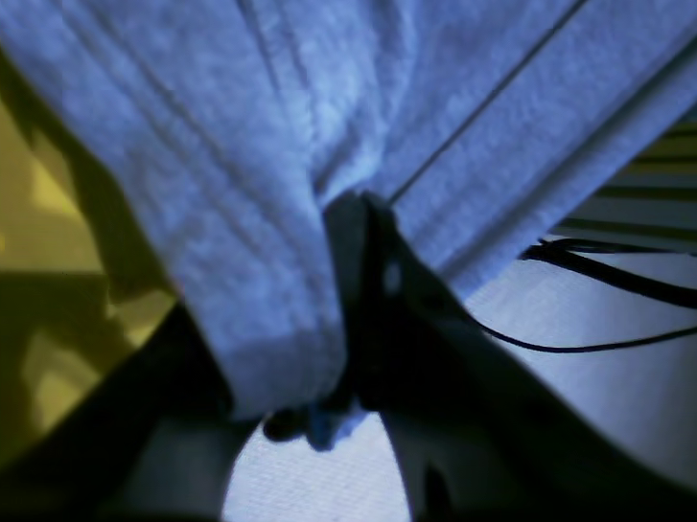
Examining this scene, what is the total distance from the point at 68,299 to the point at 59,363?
1.6 centimetres

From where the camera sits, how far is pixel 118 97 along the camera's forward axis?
93 mm

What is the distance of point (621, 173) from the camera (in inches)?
14.75

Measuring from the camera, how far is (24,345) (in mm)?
112

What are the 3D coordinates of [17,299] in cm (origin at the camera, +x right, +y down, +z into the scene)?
(-7.2, 0.8, 10.9)

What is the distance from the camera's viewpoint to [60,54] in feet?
0.298

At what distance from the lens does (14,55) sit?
0.301ft

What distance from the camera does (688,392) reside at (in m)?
1.812

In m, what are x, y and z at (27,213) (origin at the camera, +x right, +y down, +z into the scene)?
(-0.068, -0.010, 0.106)

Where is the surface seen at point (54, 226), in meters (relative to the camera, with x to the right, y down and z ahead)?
(-0.064, -0.007, 0.109)

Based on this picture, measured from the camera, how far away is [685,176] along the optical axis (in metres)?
0.339

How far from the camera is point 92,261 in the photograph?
11.4cm

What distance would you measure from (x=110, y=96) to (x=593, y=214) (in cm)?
39.1

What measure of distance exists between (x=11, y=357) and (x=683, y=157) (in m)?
0.389

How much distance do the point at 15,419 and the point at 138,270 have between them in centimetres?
4.4

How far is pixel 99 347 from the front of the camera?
12.1 centimetres
